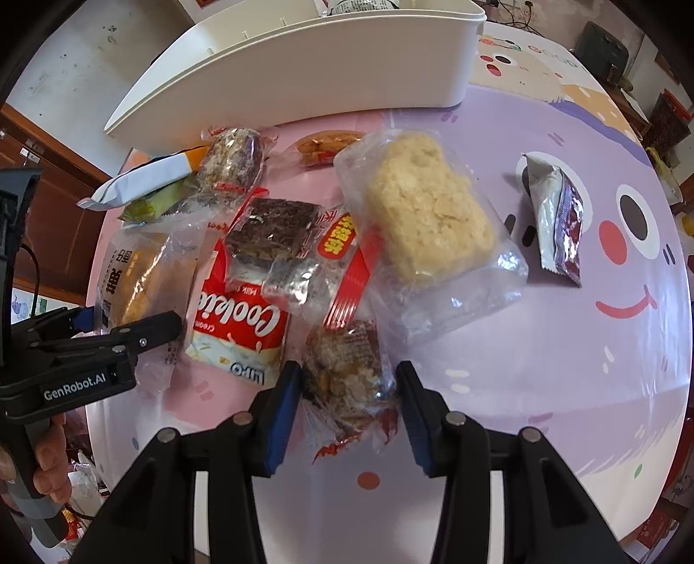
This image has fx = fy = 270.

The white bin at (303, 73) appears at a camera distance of 0.12 m.
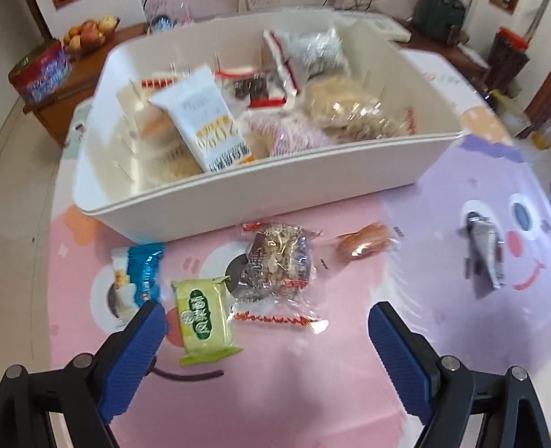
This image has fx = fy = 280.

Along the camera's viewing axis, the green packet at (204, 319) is 0.19 m out.
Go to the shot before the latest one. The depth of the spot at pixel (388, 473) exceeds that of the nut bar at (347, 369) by 0.02 m.
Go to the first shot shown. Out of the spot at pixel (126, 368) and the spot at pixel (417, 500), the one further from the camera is the spot at pixel (417, 500).
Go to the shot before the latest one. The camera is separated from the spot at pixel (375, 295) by 0.11 m.
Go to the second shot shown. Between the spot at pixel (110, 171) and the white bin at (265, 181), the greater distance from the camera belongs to the spot at pixel (110, 171).
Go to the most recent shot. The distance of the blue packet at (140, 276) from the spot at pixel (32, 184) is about 1.52 m.
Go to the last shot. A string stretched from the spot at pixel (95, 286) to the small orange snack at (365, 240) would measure 0.24 m.
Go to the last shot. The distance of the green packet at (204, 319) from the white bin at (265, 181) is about 0.11 m.
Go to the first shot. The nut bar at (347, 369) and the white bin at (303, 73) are 0.17 m apart.
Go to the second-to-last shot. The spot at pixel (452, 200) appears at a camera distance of 0.10 m.
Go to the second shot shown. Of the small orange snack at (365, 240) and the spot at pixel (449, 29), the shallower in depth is the small orange snack at (365, 240).
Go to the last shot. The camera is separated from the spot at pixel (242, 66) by 0.33 m.
